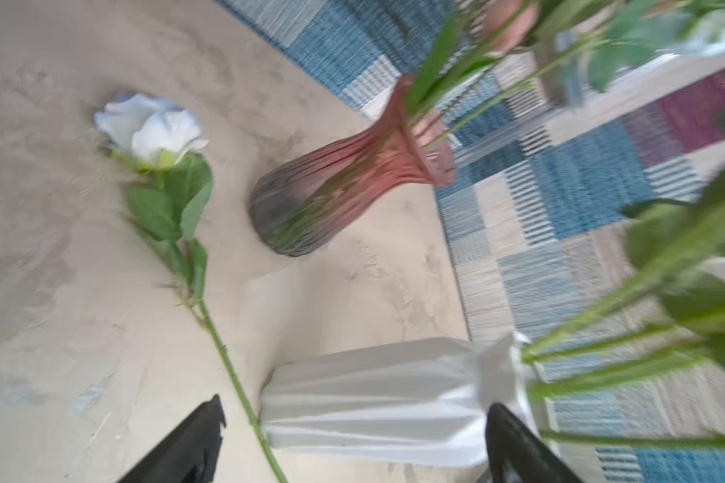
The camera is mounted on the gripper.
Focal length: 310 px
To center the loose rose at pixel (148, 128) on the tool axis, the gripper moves 6.4 inches to the left and 2.1 inches up.
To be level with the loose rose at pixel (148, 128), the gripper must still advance 7.9 inches.
